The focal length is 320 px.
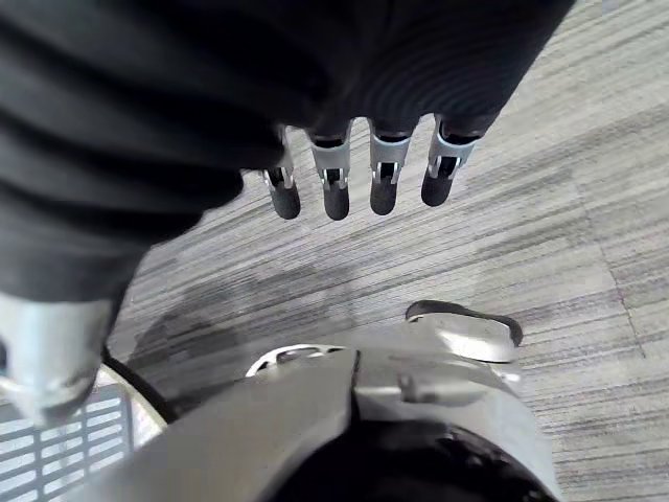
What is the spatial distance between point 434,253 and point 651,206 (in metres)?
0.36

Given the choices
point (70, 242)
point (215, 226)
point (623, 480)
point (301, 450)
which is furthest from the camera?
point (215, 226)

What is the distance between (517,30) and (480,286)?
0.59 meters

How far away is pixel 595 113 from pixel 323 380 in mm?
723

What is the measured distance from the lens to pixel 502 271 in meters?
0.59

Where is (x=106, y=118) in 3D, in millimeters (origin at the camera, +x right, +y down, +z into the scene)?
(-36, -23, 51)

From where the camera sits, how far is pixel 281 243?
33.14 inches

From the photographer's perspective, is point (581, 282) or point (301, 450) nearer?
point (301, 450)

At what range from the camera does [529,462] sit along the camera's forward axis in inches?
4.78

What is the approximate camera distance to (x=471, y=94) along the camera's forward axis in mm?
95

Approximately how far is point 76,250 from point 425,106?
0.346 feet

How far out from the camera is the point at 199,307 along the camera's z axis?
3.179 feet

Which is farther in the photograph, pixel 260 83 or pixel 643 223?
pixel 643 223

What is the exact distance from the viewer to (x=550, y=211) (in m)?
0.57

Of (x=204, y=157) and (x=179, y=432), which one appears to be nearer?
(x=204, y=157)

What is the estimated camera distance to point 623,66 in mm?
549

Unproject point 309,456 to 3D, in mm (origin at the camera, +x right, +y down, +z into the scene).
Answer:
(-5, 60, 99)

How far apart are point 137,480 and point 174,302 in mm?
1047

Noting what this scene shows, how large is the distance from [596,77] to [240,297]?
0.91m

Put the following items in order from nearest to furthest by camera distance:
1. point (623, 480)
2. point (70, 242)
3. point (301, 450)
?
point (70, 242)
point (301, 450)
point (623, 480)

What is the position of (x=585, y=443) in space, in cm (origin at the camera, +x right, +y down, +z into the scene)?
(45.1, 31.4, 54.1)

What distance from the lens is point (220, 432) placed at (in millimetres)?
97

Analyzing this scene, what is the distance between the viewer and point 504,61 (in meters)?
0.09
